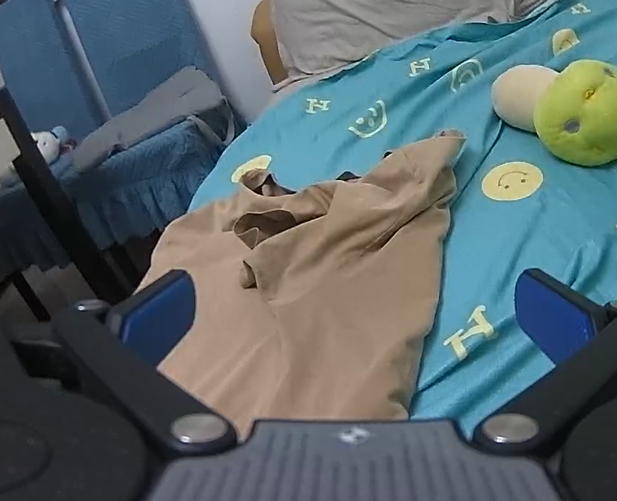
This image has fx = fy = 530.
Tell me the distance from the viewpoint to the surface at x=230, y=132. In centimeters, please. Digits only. 124.7
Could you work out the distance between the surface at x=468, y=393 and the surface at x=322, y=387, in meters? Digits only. 0.099
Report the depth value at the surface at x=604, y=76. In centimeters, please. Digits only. 46.3
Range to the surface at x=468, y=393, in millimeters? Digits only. 324
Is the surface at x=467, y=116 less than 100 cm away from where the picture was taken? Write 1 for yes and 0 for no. 1
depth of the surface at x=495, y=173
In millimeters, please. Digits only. 530
